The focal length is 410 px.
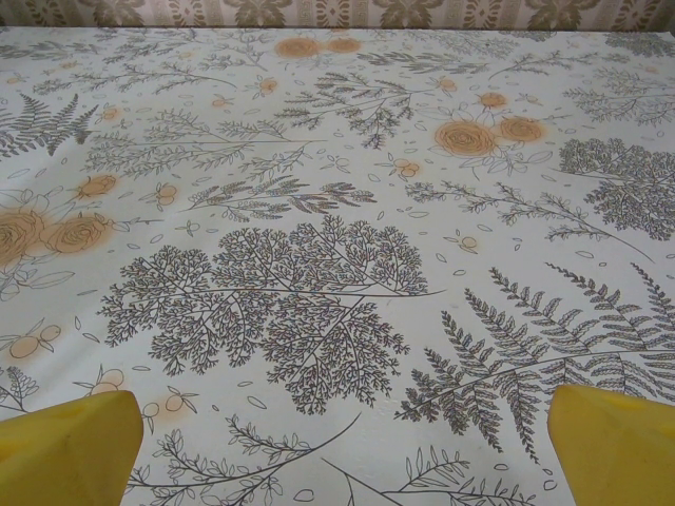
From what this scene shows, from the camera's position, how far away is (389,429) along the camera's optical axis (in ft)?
0.52

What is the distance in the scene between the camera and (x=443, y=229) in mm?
224

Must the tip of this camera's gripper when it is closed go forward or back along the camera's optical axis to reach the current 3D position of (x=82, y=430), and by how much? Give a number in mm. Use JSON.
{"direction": "back", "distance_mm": 19}

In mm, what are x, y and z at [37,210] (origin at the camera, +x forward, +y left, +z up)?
(235, 175, 24)

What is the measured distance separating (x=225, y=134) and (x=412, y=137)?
12.8cm

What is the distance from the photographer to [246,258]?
21.2 cm

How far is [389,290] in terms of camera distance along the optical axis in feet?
0.66

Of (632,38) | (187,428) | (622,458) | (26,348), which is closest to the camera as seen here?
(622,458)

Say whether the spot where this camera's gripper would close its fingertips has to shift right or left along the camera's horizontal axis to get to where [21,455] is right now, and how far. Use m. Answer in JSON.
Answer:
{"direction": "left", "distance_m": 0.052}

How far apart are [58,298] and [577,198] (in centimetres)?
28.4

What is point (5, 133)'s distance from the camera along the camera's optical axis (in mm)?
284

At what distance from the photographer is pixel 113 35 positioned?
38.1 centimetres

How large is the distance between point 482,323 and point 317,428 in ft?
0.28

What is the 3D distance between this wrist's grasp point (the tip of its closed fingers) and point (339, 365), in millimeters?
83

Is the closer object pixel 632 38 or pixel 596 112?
pixel 596 112

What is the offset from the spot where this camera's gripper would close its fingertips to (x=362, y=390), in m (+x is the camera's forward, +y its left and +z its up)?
(0.075, -0.008, -0.021)

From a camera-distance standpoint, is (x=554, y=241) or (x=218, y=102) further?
(x=218, y=102)

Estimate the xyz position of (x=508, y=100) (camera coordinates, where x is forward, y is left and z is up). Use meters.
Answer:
(0.306, -0.126, 0.114)

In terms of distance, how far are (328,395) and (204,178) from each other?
15.5 cm

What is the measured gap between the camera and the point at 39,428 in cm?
7.3

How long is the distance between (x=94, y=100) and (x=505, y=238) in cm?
30.9

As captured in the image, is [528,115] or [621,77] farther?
[621,77]

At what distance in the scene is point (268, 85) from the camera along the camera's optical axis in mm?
321

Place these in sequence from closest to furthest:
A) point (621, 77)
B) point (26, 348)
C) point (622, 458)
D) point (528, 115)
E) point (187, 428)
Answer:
1. point (622, 458)
2. point (187, 428)
3. point (26, 348)
4. point (528, 115)
5. point (621, 77)

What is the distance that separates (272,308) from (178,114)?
18.5 cm

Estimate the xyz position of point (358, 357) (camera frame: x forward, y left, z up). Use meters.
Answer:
(0.177, -0.008, -0.045)

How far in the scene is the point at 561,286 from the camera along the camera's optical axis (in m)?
0.20
